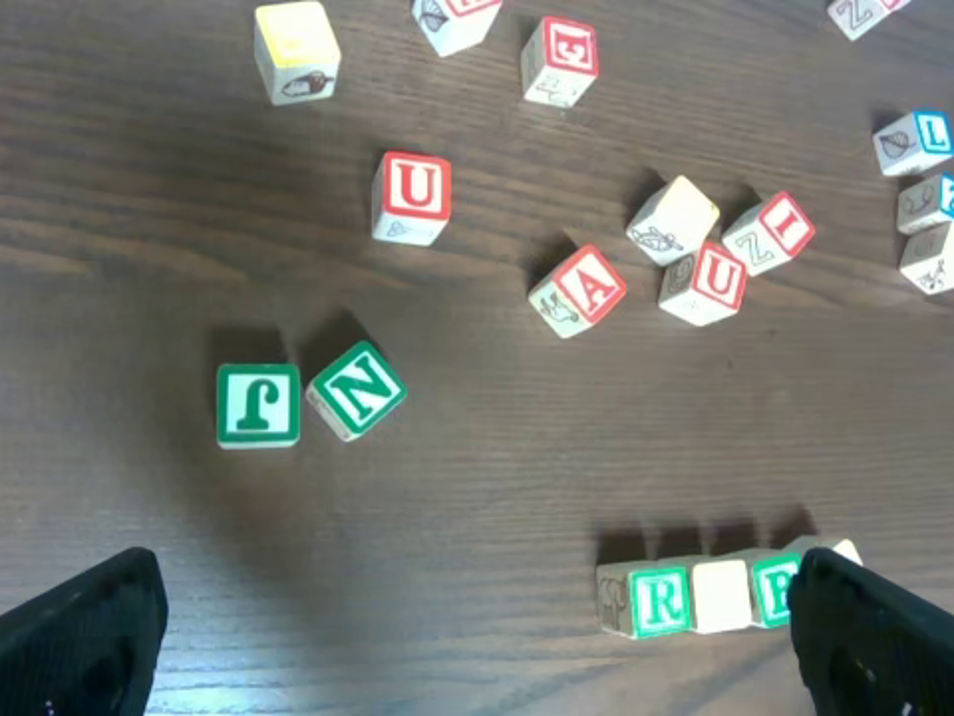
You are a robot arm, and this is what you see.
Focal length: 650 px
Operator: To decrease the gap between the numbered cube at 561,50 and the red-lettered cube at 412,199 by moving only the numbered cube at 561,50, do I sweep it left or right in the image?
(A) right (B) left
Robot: (B) left
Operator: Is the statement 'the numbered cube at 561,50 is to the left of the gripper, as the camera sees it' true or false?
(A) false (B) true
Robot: (A) false
